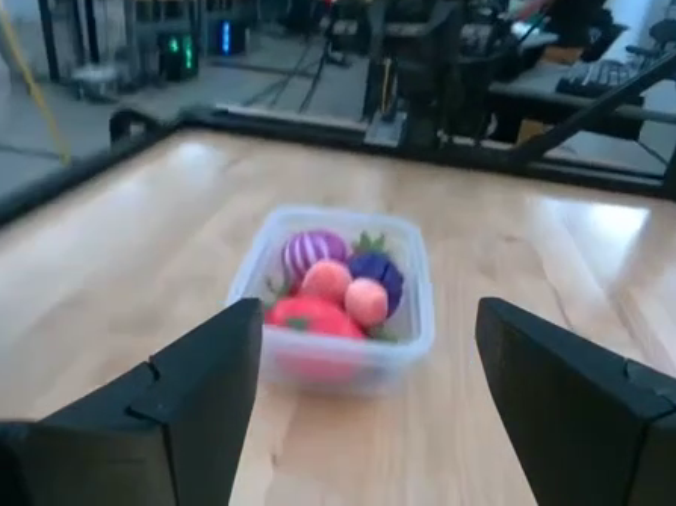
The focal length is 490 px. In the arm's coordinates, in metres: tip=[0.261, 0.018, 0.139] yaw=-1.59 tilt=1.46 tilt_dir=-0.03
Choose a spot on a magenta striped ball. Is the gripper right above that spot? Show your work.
Magenta striped ball: pixel (316, 243)
Going straight down, the gripper lands: below the picture
Error right in the picture ≈ -0.011 m
Error up in the picture ≈ 0.236 m
Picture right, in the arm's axes = (cos(yaw), sin(yaw)) = (cos(-1.59), sin(-1.59)) = (-0.019, -1.000)
Picture up, in the arm's axes = (-sin(yaw), cos(yaw)) = (1.000, -0.019)
Move = error right × picture right + error up × picture up = -0.011 × (-0.019, -1.000) + 0.236 × (1.000, -0.019) = (0.236, 0.007) m
Goal = tip + move = (0.261, 0.018) + (0.236, 0.007) = (0.497, 0.025) m
Distance to move = √(0.236² + 0.007²) = 0.236 m
Lined up (within 0.02 m)? 0.236 ≥ 0.02, so no
